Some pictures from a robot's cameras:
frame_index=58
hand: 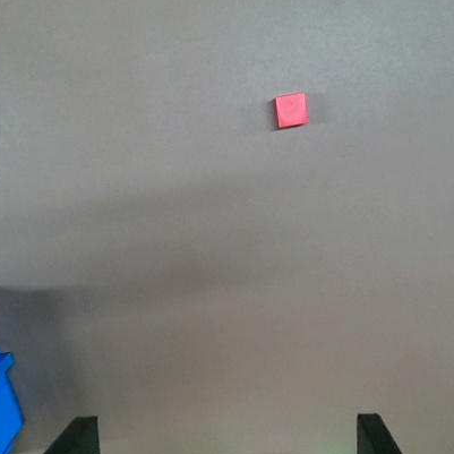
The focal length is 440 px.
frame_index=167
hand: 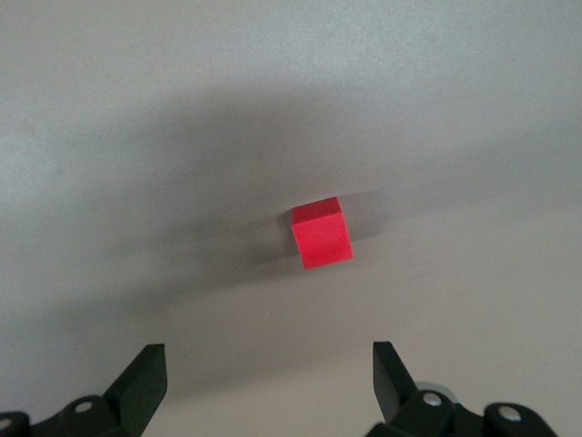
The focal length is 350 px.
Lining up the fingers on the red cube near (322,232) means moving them 3 cm to the right and 4 cm up.
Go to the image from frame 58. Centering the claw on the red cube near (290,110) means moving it 5 cm to the right and 20 cm up.
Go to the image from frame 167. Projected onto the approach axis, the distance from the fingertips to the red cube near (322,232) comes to 8 cm.
